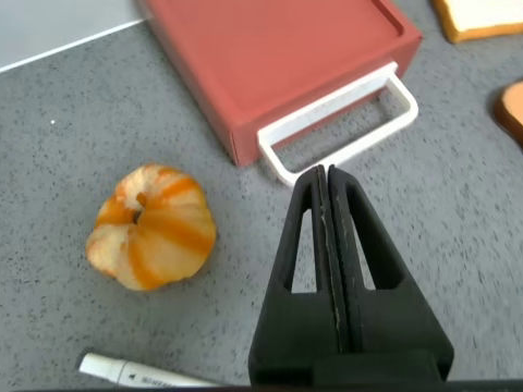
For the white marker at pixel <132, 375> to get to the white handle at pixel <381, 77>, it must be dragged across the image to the right.
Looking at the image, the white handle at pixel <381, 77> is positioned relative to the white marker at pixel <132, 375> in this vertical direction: up.
